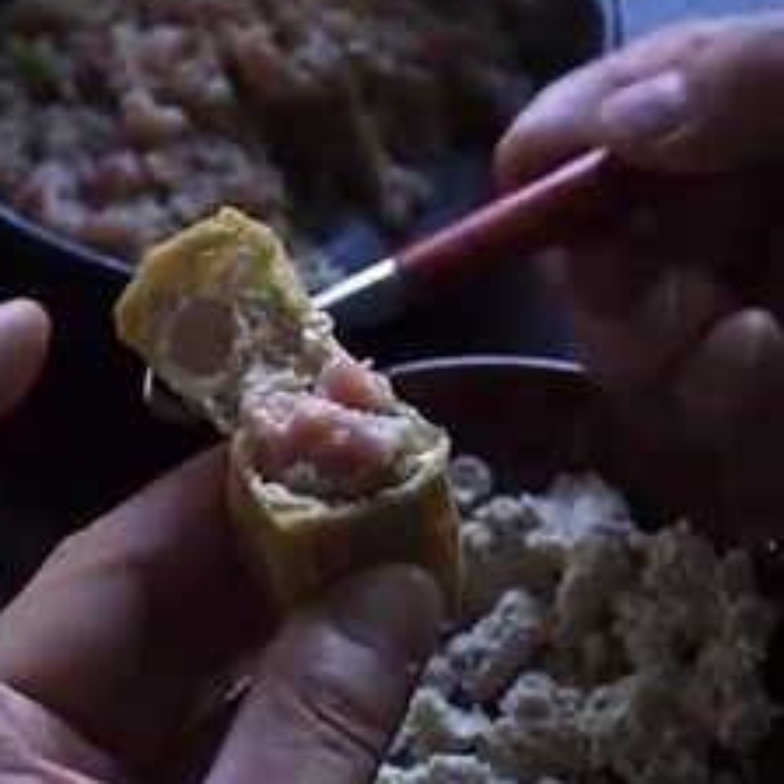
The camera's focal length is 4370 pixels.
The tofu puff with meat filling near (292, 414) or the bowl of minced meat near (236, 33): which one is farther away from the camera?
The bowl of minced meat
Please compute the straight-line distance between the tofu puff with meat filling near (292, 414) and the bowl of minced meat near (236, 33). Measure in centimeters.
Approximately 22.5 cm
